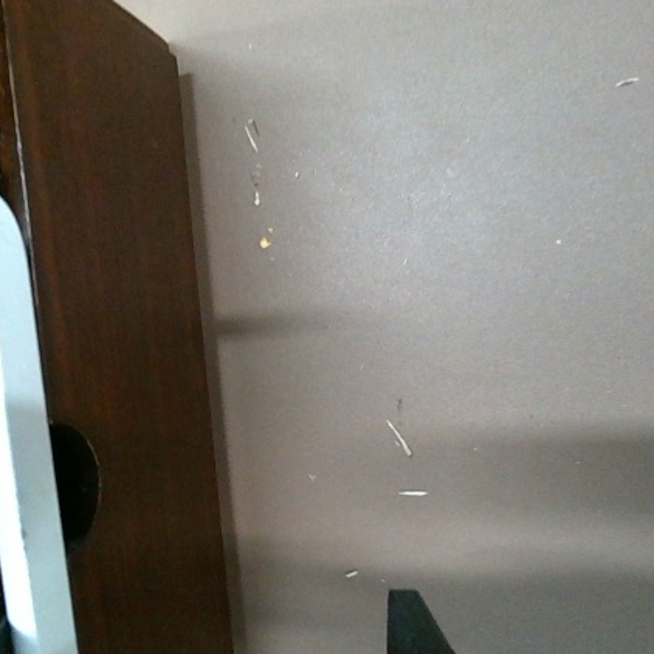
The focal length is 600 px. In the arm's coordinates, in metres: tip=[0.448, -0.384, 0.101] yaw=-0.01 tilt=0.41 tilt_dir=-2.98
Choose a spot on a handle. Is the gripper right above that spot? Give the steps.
Handle: at (5, 436)
Going straight down, the gripper lands at: (324, 482)
Error right in the picture ≈ -0.023 m
Error up in the picture ≈ 0.058 m
Picture right, in the arm's axes = (cos(yaw), sin(yaw)) = (cos(-0.01), sin(-0.01)) = (1.000, -0.010)
Picture up, in the arm's axes = (-sin(yaw), cos(yaw)) = (0.010, 1.000)
Move = error right · picture right + error up · picture up = -0.023 · (1.000, -0.010) + 0.058 · (0.010, 1.000) = (-0.022, 0.058) m
Target = tip + move = (0.448, -0.384) + (-0.022, 0.058) = (0.426, -0.326) m
Length of the move = √((-0.022)² + 0.058²) = 0.062 m
Lined up (within 0.02 m)? 0.062 ≥ 0.02, so no
